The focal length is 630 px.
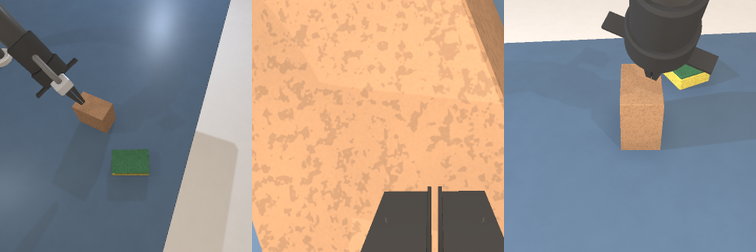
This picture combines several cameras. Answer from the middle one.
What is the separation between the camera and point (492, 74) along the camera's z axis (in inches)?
4.91

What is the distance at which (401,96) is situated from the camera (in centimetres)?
13.0

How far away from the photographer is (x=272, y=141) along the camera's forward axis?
0.14 m

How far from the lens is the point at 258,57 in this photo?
14.1 centimetres

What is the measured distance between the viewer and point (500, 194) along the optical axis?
0.405 ft

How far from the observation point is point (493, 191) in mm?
124
